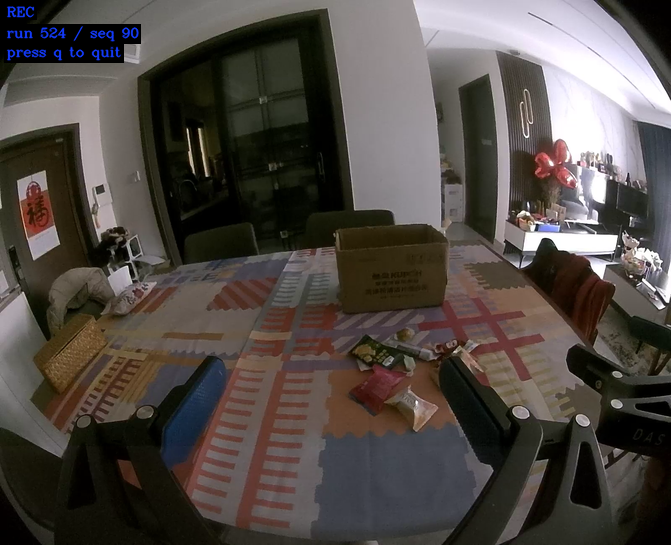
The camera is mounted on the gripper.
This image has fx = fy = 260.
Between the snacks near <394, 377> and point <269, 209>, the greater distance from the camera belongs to point <269, 209>.
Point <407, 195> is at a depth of 1567 mm.
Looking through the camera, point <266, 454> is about 289 mm away.
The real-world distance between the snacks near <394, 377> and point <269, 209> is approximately 1664 mm.
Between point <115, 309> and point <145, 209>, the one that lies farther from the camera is point <145, 209>.
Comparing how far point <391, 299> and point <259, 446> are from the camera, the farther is point <391, 299>.
